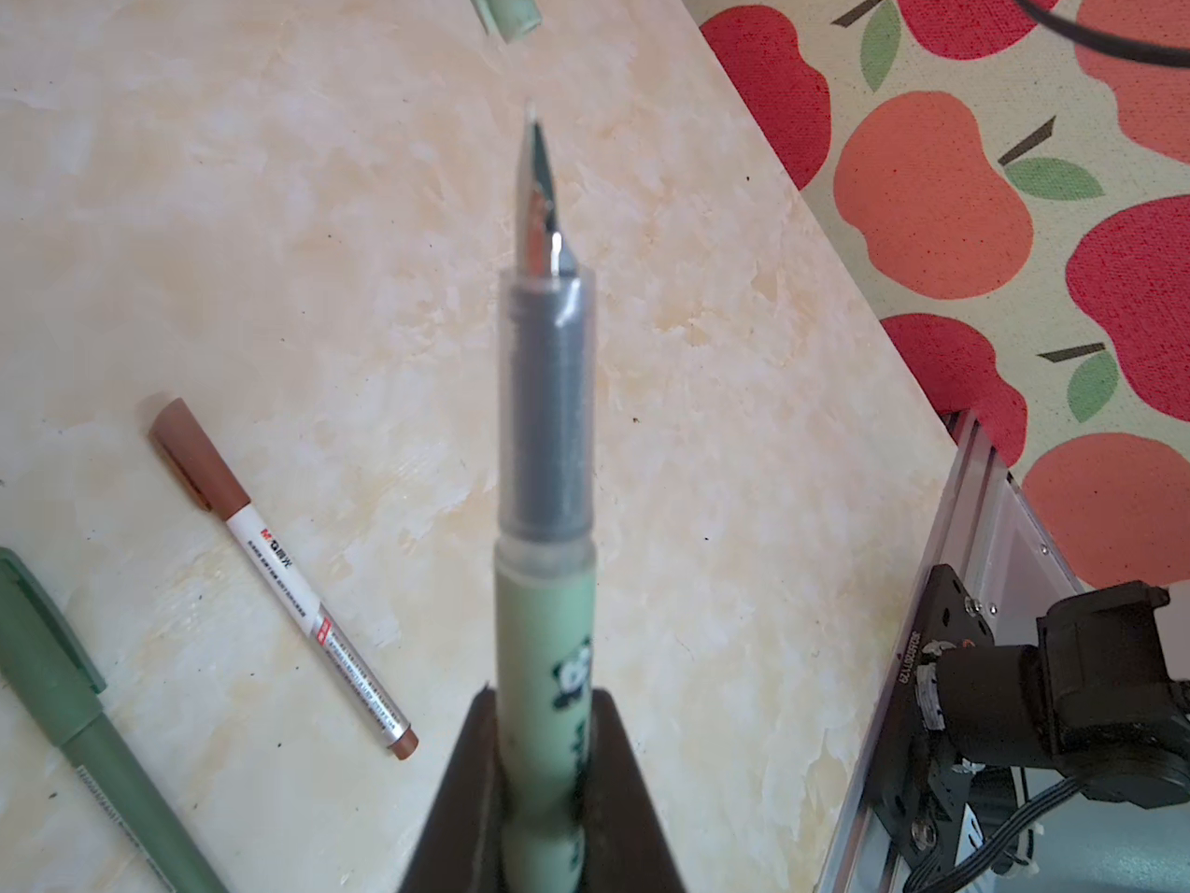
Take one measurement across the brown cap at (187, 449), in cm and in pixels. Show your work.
Actual span ≈ 4.1 cm
Edges: (161, 410), (232, 515)
Span in pixels = √((232 - 161)² + (515 - 410)²) = 127 px
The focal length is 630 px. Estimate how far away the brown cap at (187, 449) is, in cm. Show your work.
Depth = focal length · actual span / span in pixels = 630 · 4.1 / 127 = 20.3 cm
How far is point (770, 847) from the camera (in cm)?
30.4
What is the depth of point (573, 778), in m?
0.075
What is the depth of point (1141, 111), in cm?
47.0
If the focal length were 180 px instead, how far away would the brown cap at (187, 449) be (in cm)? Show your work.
Depth = focal length · actual span / span in pixels = 180 · 4.1 / 127 = 5.8 cm
